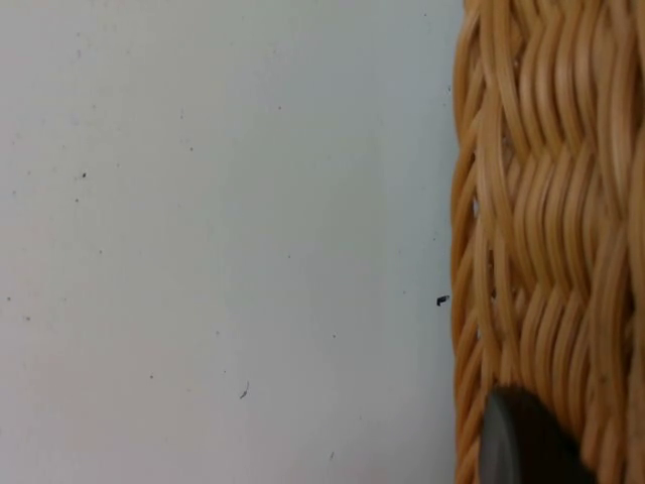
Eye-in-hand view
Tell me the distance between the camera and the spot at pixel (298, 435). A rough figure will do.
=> About 24 cm.
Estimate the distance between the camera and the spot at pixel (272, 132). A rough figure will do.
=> About 23 cm.
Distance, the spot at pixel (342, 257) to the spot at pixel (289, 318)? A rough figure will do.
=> About 3 cm.
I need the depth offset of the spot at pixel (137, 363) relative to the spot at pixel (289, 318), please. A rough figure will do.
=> About -3 cm.
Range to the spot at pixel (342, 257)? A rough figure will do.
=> About 24 cm.
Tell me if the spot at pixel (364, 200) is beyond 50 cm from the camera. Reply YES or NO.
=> NO.
